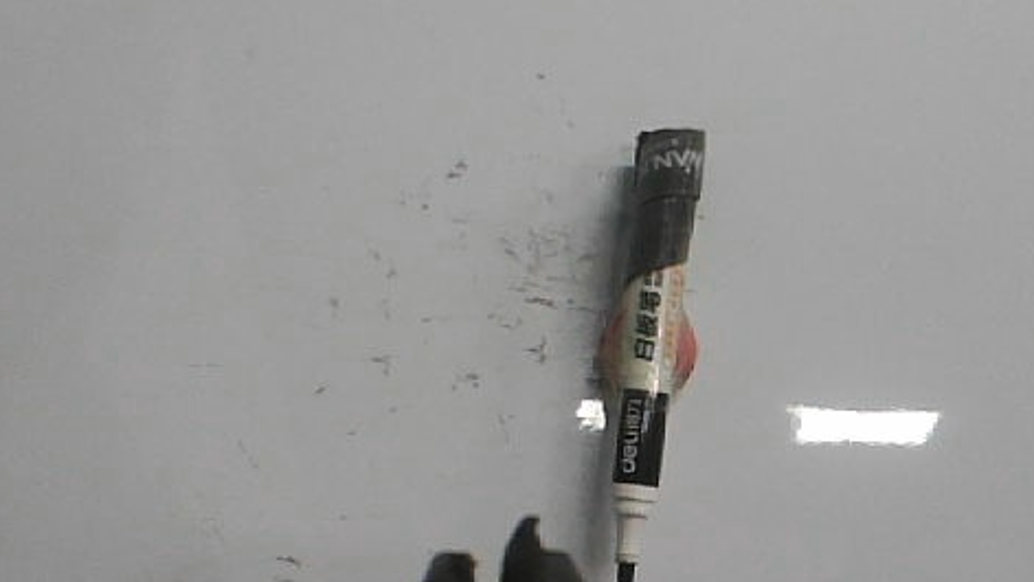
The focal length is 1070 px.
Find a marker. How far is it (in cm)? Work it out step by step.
Position in the image: (648, 343)
Opposite edges: (617, 526), (688, 130)
Span in pixels = sqrt((688 - 617)^2 + (526 - 130)^2) = 402 px
Actual span ≈ 12.0 cm
Distance from the camera = focal length * actual span / span in pixels = 1070 * 12.0 / 402 = 31.9 cm
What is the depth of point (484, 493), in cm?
34.1
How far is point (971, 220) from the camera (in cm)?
35.1
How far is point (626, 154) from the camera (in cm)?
35.1
